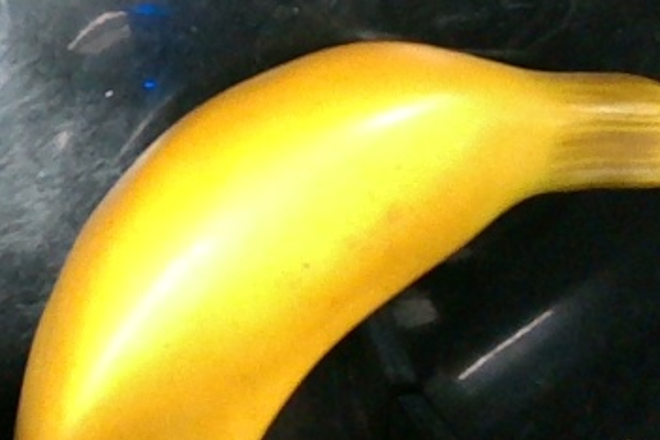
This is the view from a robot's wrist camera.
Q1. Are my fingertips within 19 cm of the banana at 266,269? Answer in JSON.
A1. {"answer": true}

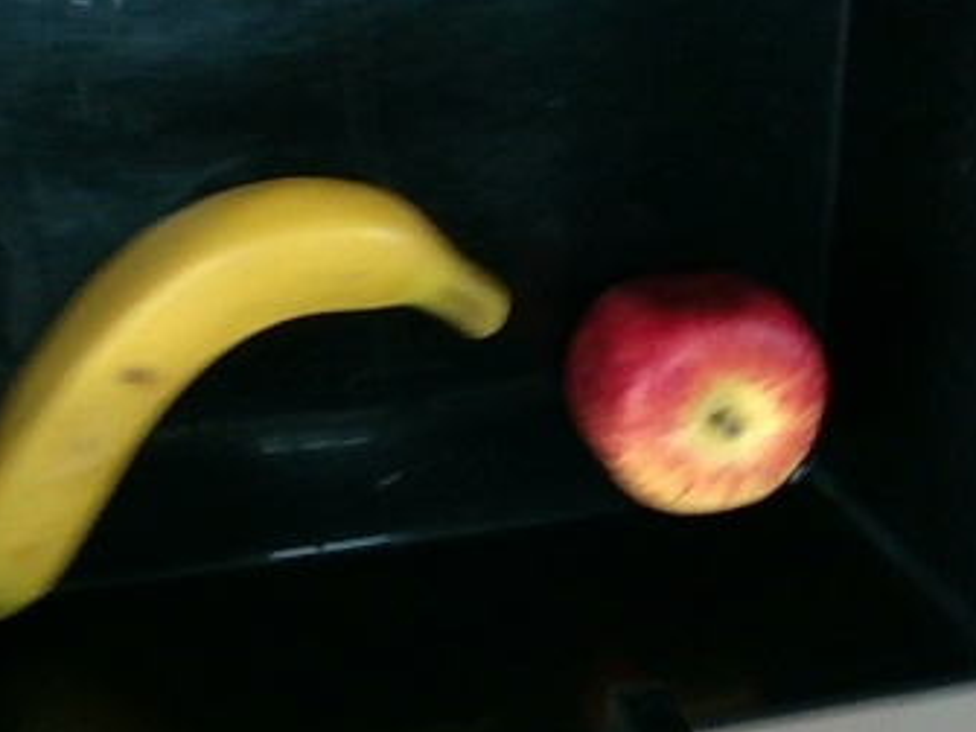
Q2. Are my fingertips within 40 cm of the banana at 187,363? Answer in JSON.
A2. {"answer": true}

